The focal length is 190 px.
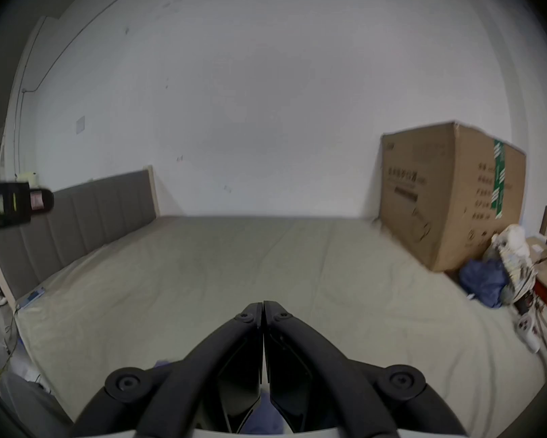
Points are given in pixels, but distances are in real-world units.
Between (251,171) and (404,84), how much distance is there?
1107mm

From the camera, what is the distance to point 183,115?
104.1 centimetres

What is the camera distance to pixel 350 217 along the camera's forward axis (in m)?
1.070

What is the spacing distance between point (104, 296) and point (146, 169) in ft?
3.357

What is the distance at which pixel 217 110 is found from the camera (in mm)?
1010

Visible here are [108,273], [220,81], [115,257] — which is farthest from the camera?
[220,81]

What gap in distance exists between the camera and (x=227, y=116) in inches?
40.06

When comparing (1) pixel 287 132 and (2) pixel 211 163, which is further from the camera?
(2) pixel 211 163

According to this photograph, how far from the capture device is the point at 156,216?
124.5cm

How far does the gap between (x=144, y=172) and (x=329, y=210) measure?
124.8 centimetres

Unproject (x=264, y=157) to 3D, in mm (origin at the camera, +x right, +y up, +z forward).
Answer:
(-49, 354, 1068)

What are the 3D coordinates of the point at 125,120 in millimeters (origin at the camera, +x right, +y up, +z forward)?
(-1162, 787, 1091)

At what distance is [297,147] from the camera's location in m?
1.024

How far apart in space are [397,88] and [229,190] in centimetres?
122.1

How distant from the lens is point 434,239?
1.646 feet

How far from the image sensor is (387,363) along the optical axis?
249 mm

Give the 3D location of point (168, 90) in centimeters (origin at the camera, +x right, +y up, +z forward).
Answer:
(-71.3, 88.5, 99.3)

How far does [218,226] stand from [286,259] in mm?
496

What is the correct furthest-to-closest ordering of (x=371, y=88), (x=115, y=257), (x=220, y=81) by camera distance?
1. (x=220, y=81)
2. (x=371, y=88)
3. (x=115, y=257)

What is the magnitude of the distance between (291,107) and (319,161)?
345mm

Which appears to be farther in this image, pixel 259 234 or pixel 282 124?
pixel 282 124

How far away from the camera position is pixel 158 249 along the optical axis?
0.726 metres
